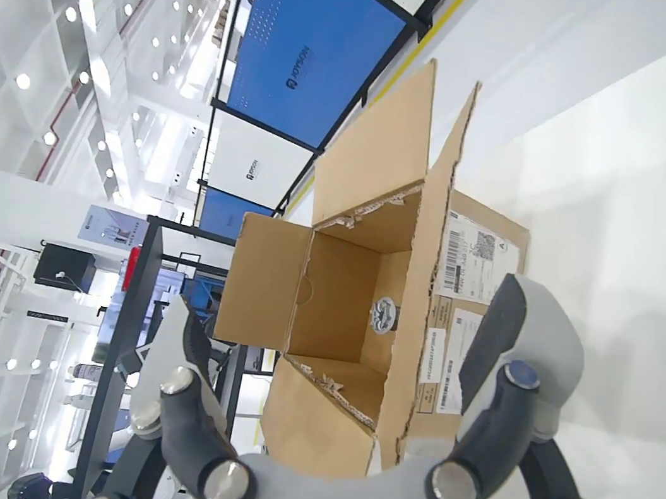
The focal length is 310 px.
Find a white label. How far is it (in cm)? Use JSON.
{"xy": [466, 323], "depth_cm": 28.6}
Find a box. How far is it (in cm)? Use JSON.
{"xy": [387, 226], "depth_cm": 43.7}
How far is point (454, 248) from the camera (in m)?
0.286
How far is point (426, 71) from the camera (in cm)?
30.0
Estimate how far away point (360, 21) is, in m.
2.047
